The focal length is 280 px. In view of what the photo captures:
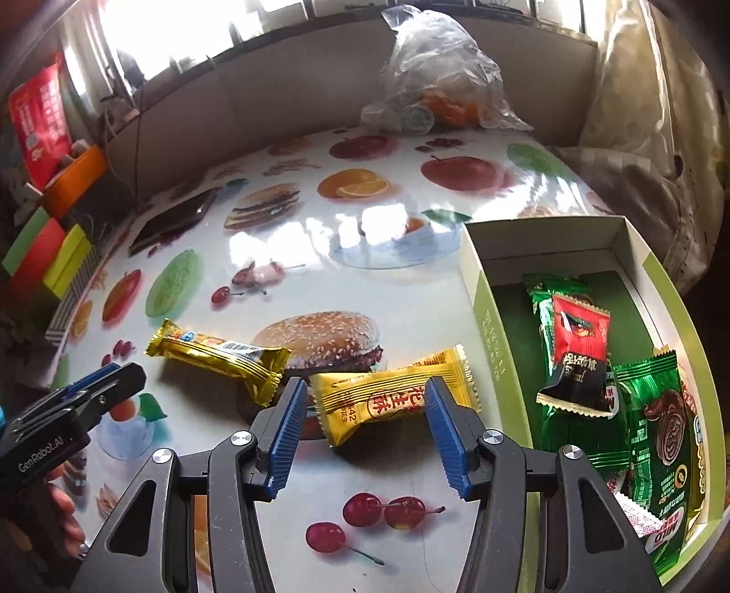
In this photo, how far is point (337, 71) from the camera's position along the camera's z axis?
0.349 meters

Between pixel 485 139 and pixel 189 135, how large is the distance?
0.530 m

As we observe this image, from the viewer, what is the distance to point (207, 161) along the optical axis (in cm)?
44.7

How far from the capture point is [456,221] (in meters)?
0.212

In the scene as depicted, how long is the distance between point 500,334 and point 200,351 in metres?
0.172

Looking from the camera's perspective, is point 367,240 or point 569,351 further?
point 367,240

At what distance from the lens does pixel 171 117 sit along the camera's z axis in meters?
0.357

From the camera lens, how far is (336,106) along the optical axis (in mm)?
401

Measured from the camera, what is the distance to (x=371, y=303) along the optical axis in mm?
182

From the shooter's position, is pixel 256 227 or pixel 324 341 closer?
pixel 324 341

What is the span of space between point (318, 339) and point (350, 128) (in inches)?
15.21

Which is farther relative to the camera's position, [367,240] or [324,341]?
[367,240]

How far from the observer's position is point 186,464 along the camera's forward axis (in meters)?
0.065

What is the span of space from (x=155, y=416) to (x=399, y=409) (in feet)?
0.595

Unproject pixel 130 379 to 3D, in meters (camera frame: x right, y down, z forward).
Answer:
(-0.140, 0.041, 0.122)

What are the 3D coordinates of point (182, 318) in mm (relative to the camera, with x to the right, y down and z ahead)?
(-160, 7, 211)

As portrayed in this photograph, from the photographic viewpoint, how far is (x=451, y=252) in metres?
0.194

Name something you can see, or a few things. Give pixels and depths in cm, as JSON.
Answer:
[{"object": "green-sided box", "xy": [493, 329], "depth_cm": 12.3}, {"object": "yellow peanut-candy packet", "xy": [388, 397], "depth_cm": 12.3}]
